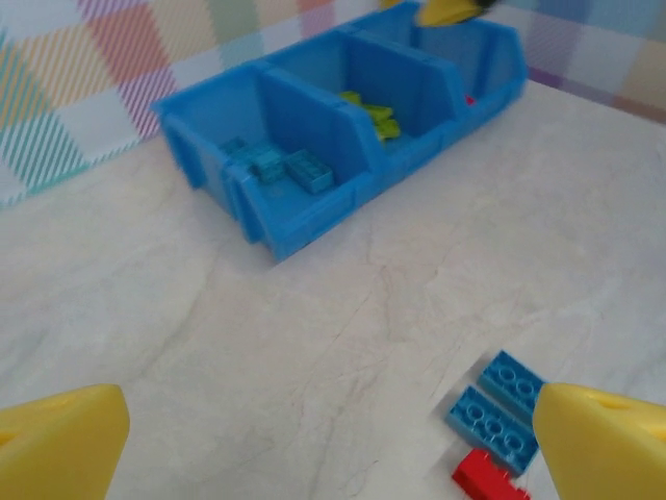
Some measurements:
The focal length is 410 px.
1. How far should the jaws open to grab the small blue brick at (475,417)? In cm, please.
3.4 cm.
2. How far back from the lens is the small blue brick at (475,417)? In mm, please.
320 mm.
